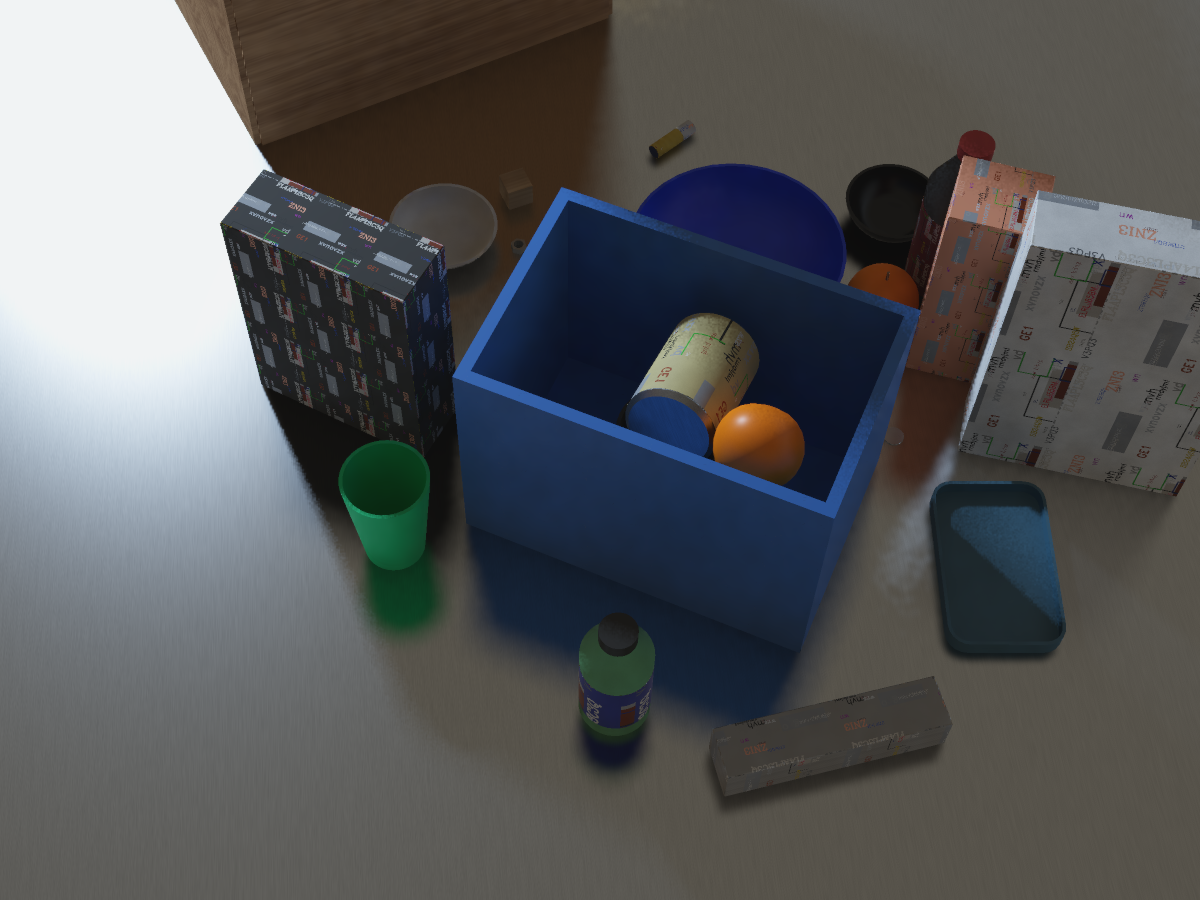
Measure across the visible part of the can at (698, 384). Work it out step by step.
True span ~ 7.3 cm
Edge pixels: (655, 360), (737, 406)
Span in the image = sqrt((737 - 655)**2 + (406 - 360)**2) = 94 px
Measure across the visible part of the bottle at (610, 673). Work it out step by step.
True span ~ 5.5 cm
Edge pixels: (579, 673), (652, 675)
Span in the image = sqrt((652 - 579)**2 + (675 - 673)**2) = 73 px
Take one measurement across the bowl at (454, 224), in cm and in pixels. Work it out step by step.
True span ~ 9.1 cm
Edge pixels: (414, 191), (486, 250)
Span in the image = sqrt((486 - 414)**2 + (250 - 191)**2) = 93 px
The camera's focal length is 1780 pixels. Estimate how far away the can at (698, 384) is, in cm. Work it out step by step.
Distance = focal length * true span / span in the image = 1780 * 7.3 / 94 = 138.2 cm
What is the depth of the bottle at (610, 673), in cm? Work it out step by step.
Distance = focal length * true span / span in the image = 1780 * 5.5 / 73 = 134.1 cm
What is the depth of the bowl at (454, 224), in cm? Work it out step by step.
Distance = focal length * true span / span in the image = 1780 * 9.1 / 93 = 174.2 cm
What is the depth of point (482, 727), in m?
1.407
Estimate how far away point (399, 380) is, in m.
1.445
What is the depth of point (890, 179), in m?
1.692
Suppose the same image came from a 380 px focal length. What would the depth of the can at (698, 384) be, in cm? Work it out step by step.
Distance = focal length * true span / span in the image = 380 * 7.3 / 94 = 29.5 cm
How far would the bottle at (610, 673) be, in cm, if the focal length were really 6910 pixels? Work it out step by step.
Distance = focal length * true span / span in the image = 6910 * 5.5 / 73 = 520.6 cm
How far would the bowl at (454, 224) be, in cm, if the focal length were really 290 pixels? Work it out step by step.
Distance = focal length * true span / span in the image = 290 * 9.1 / 93 = 28.4 cm
